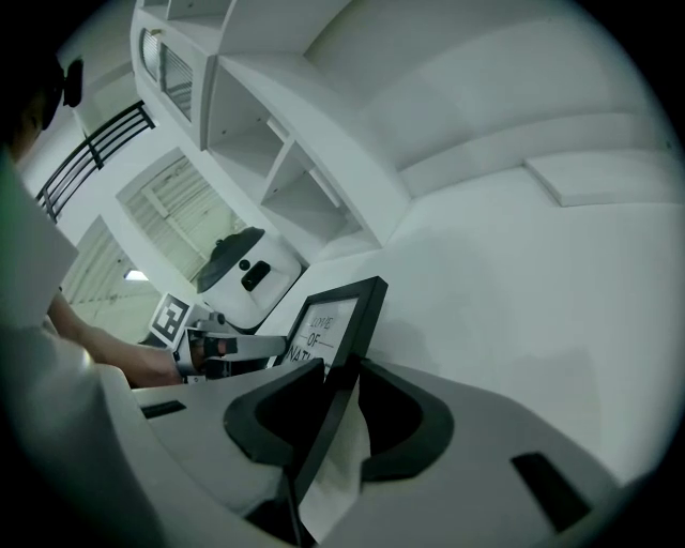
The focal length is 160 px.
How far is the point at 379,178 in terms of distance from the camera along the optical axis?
31.8 cm

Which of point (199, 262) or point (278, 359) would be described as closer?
point (278, 359)

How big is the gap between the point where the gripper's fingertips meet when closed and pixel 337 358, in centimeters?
0.7

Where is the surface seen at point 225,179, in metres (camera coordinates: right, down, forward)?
(-0.855, -0.725, 0.918)

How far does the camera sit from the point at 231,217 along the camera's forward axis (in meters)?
4.07

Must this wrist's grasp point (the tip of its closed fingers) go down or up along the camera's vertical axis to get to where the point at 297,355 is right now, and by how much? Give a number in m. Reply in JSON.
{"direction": "down", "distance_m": 0.025}

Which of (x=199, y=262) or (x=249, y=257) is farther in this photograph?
(x=199, y=262)

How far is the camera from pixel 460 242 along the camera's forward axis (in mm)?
186

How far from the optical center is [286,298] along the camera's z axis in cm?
46.2

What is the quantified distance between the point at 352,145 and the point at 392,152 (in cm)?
15.5

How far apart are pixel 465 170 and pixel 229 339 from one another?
538 millimetres

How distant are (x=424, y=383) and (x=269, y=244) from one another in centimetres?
90.4

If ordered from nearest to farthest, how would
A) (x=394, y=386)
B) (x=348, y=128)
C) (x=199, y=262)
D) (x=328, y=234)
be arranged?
1. (x=394, y=386)
2. (x=348, y=128)
3. (x=328, y=234)
4. (x=199, y=262)

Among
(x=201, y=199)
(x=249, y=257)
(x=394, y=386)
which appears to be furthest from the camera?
(x=201, y=199)

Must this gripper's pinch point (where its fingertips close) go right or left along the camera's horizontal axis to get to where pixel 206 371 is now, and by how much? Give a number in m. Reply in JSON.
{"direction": "left", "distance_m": 0.168}

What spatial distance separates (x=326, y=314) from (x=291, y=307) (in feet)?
0.87

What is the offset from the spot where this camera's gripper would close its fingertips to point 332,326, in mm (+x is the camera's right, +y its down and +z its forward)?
(-2, -10, 32)

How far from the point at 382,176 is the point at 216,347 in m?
0.44

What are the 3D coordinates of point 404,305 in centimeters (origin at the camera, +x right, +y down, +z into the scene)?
(7.3, 3.2, 18.3)

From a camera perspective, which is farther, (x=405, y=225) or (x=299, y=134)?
(x=405, y=225)

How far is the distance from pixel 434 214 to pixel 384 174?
5.98 inches

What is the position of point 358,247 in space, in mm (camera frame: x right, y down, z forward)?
(34, -68, 352)

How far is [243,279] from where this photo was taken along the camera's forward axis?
71.5 cm

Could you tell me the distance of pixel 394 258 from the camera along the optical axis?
0.858ft

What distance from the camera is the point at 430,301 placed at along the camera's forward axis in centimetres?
16.3

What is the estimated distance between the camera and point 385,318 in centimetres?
18.8

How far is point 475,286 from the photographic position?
13.6 cm
